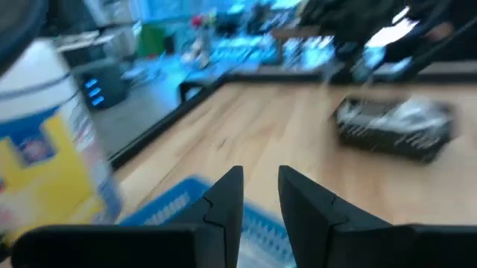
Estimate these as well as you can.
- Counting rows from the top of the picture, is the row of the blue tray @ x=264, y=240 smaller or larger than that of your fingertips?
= larger
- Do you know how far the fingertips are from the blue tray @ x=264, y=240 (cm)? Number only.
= 13.6
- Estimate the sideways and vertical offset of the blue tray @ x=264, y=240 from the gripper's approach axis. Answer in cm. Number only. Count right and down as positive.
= (1.2, 11.0)
